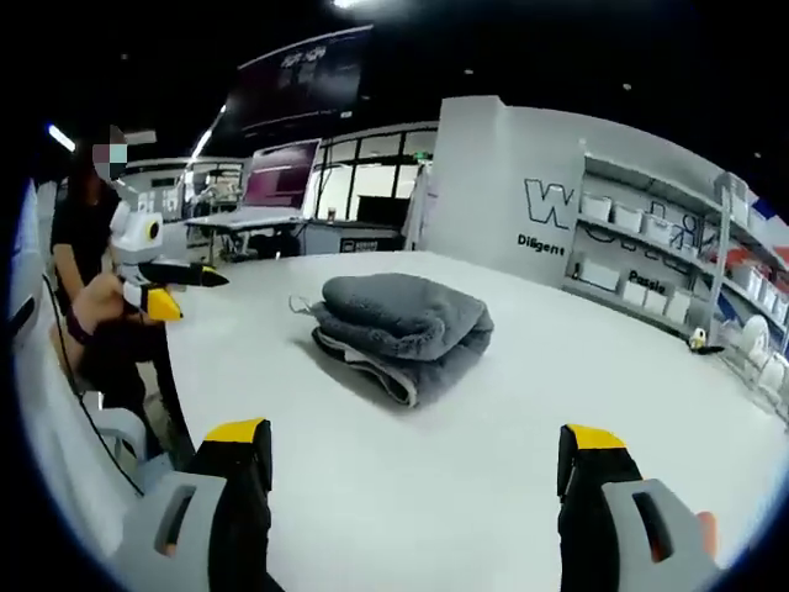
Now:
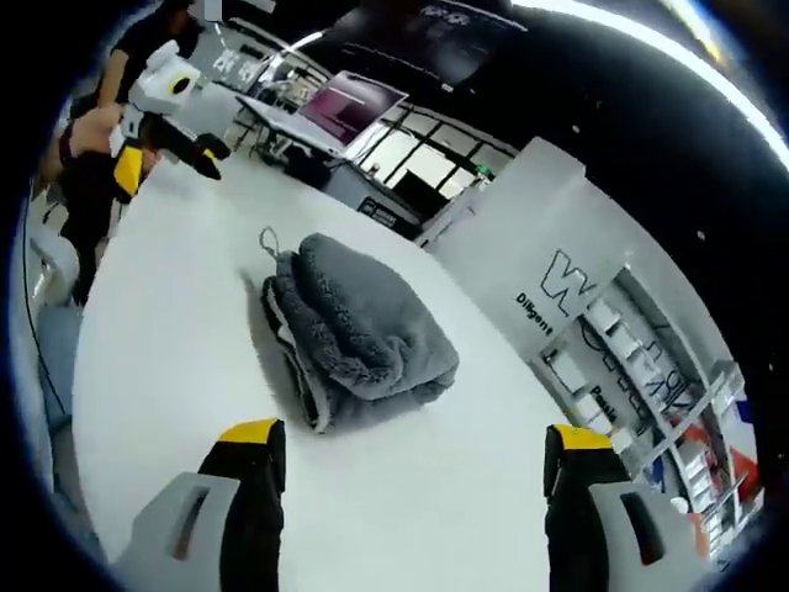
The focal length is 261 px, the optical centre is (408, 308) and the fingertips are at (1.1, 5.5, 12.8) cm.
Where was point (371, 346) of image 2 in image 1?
[414, 320]
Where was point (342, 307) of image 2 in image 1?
[379, 310]
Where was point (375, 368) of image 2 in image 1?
[424, 331]
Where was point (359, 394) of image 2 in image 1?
[424, 357]
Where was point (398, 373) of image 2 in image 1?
[442, 327]
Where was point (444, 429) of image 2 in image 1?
[510, 369]
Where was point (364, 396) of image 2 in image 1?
[429, 357]
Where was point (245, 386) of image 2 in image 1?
[340, 404]
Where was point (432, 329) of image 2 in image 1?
[453, 294]
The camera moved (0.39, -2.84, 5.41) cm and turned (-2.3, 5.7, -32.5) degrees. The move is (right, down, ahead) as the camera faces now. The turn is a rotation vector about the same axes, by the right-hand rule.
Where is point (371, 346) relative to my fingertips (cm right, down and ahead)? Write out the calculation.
Match in image 1: (414, 320)
Lens distortion: small
Without the rotation = (414, 320) rotated by (2.3, -5.7, 32.5) degrees = (385, 304)
Shift in y = 304 - 346 = -42 px
Pixels from centre = 304 - 308 = -4 px
Depth = (focal length * move down - pixels from centre * move ahead) / shift = (261 * (-2.84) - (-4) * 5.41) / (-42) = (-741.24 - (-21.64)) / (-42) = -719.6 / (-42) = 17.1 cm
Right of the camera = (x - centre x) * depth / focal length = (371 - 408) * 17.1 / 261 = -2.4 cm
Down from the camera = (y - centre y) * depth / focal length = (346 - 308) * 17.1 / 261 = 2.5 cm
Offset = (right, down, depth) - fingertips = (-2.4, 2.5, 17.1) - (1.1, 5.5, 12.8) = (-3.5, -3.0, 4.3) cm
Between the fingers? no
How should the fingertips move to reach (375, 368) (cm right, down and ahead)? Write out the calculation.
Match in image 1: (424, 331)
Lens distortion: small
Without the rotation = (424, 331) rotated by (2.3, -5.7, 32.5) degrees = (387, 319)
Shift in y = 319 - 368 = -49 px
Pixels from centre = 319 - 308 = 11 px
Depth = (focal length * move down - pixels from centre * move ahead) / shift = (261 * (-2.84) - 11 * 5.41) / (-49) = (-741.24 - 59.51) / (-49) = -800.75 / (-49) = 16.3 cm
Right of the camera = (x - centre x) * depth / focal length = (375 - 408) * 16.3 / 261 = -2.1 cm
Down from the camera = (y - centre y) * depth / focal length = (368 - 308) * 16.3 / 261 = 3.7 cm
Offset = (right, down, depth) - fingertips = (-2.1, 3.7, 16.3) - (1.1, 5.5, 12.8) = (-3.2, -1.8, 3.5) cm
Between the fingers? no
